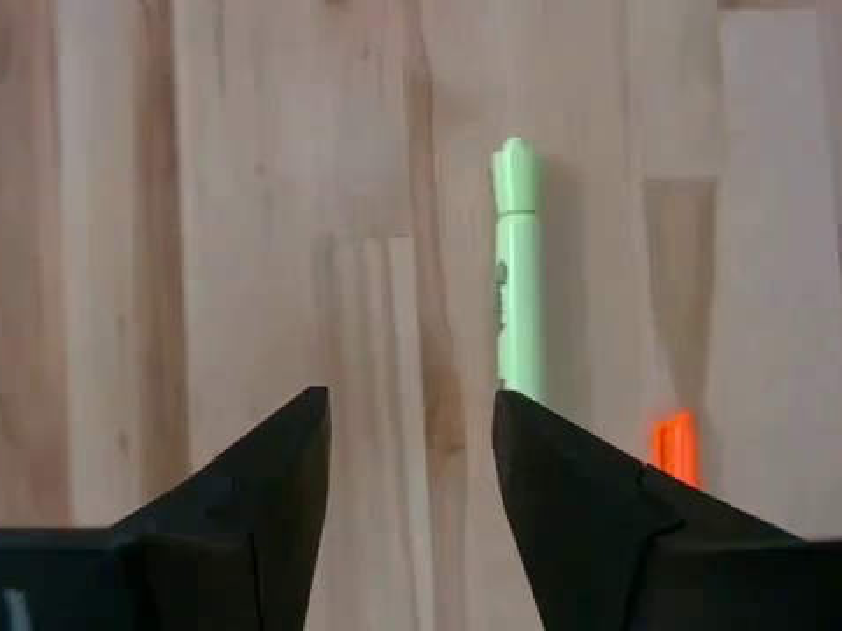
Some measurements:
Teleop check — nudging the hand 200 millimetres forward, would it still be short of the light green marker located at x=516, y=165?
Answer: Nope.
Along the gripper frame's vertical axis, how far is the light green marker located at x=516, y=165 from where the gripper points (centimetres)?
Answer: It's 3.8 centimetres up.
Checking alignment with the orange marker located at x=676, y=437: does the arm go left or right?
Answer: Easy: right.
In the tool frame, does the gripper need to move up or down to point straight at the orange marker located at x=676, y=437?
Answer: You'd move down.
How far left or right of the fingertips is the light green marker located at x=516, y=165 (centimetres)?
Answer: Approximately 4.3 centimetres right.
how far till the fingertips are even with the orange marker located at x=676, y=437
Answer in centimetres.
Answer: Around 9.4 centimetres forward.
